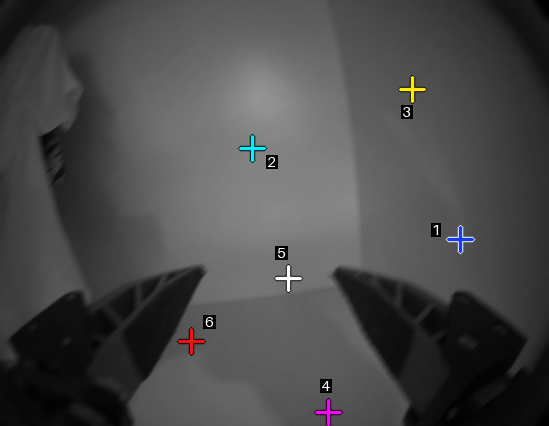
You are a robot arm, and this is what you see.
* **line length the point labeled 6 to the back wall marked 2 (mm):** 464
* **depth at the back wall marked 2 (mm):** 475
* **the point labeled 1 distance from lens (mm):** 206
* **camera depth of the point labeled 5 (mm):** 558
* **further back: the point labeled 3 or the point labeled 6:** point labeled 6
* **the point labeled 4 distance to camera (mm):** 254
